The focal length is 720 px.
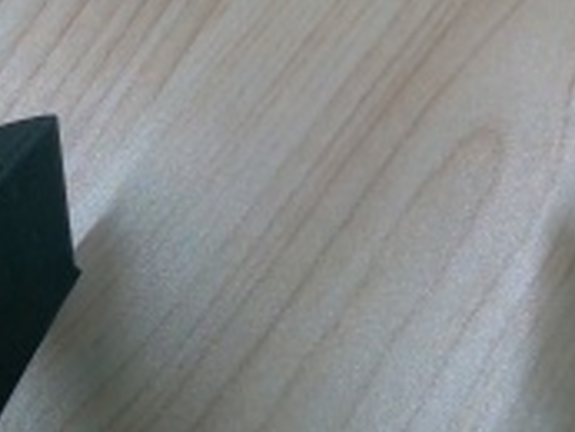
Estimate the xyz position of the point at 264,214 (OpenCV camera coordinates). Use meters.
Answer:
(-0.004, 0.000, 0.117)

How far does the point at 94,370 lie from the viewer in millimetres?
107

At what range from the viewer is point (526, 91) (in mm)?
125

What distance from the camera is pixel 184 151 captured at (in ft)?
0.396

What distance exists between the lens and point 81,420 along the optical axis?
10.5cm

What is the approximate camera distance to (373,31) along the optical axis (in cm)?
12.9

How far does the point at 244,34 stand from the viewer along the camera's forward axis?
128 millimetres

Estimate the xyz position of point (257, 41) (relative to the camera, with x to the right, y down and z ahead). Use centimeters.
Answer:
(-0.5, -3.2, 12.8)

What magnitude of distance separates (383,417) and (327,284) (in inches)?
0.82

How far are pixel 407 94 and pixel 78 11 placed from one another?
0.062m

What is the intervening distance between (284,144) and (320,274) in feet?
0.075

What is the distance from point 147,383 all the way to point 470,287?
0.050 meters

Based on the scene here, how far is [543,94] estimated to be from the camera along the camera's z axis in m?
0.124

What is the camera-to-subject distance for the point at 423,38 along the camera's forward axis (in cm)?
12.8

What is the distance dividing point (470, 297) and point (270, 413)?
0.035m

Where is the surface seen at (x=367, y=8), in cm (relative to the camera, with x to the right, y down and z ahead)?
(1.5, -3.9, 13.1)

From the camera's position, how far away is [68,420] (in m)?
0.105
